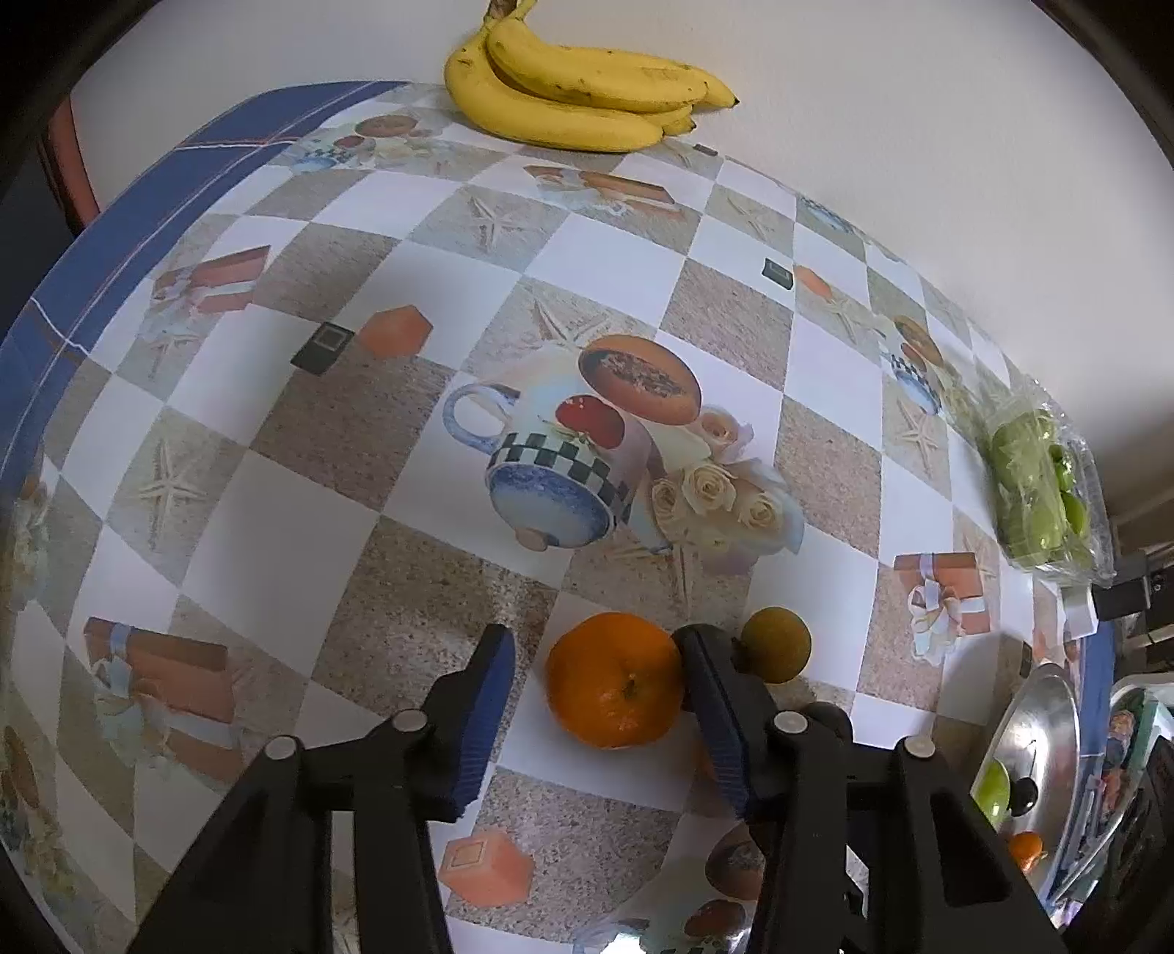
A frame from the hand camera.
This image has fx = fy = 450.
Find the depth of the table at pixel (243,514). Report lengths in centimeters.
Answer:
Around 12.6 cm
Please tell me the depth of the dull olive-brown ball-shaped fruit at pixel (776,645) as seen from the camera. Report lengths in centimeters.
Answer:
Around 13.6 cm
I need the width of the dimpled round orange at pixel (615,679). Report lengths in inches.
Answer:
Around 1.4 in
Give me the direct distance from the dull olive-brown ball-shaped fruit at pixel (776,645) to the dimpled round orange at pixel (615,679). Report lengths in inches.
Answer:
Around 2.4 in
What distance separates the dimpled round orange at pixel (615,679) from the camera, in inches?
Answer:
Around 4.3 in
